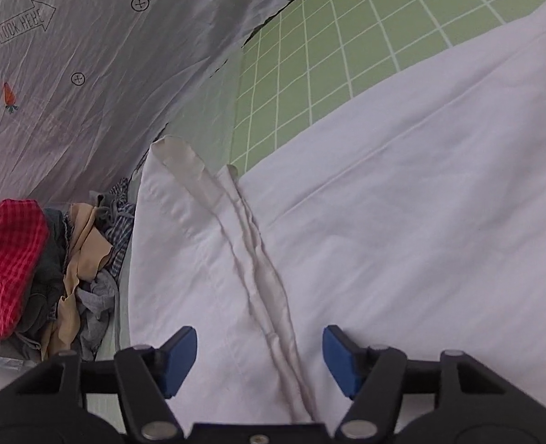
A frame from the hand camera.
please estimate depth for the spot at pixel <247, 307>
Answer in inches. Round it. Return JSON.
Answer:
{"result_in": 7}
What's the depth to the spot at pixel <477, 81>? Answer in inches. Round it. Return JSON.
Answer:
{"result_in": 5}
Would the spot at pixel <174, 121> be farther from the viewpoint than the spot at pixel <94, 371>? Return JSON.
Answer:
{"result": true}
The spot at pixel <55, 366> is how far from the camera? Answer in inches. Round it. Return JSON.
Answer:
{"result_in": 3}
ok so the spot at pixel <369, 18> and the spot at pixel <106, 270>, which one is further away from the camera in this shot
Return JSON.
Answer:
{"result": "spot at pixel <106, 270>"}
